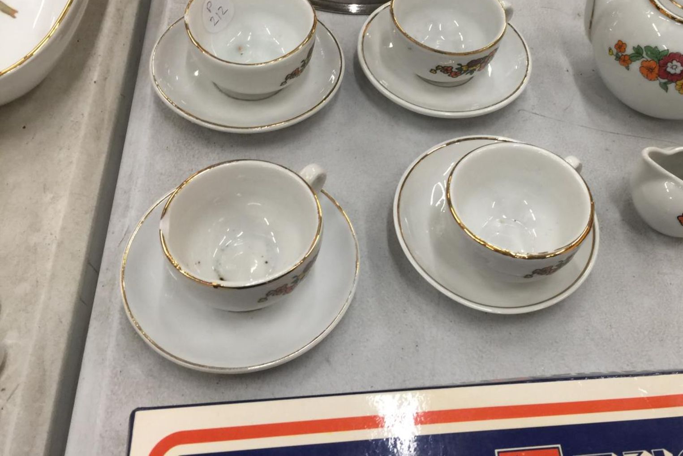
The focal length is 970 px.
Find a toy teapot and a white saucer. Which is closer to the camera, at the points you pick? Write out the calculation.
Toy teapot: at (680, 37), depth: about 51.2 cm
White saucer: at (236, 330), depth: about 43.3 cm
Depths: 43.3 < 51.2
Answer: white saucer
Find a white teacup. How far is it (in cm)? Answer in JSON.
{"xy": [243, 232], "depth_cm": 46.8}
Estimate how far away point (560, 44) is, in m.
0.612
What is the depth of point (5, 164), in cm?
49.6
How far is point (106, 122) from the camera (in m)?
0.530
